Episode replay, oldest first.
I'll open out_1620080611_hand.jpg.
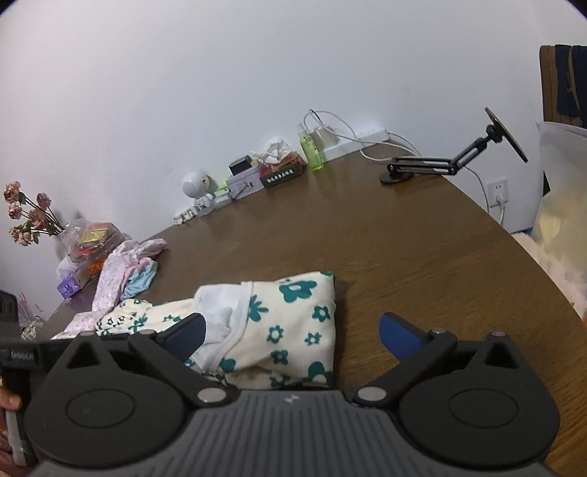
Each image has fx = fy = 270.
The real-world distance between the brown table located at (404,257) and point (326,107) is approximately 55 cm.
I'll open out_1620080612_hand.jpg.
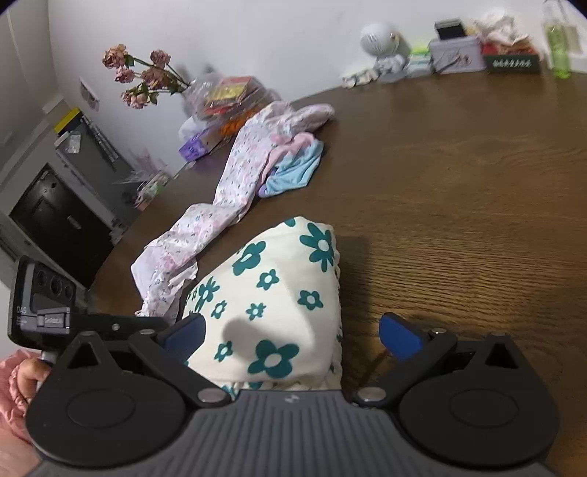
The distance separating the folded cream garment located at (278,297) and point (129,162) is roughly 303 cm.
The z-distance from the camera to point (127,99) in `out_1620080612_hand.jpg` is 84 cm.
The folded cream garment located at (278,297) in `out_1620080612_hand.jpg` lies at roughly 16 cm from the camera.
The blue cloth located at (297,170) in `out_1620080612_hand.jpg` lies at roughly 37 cm from the camera.
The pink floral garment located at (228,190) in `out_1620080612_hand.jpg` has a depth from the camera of 44 cm.
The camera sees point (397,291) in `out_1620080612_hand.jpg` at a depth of 19 cm.
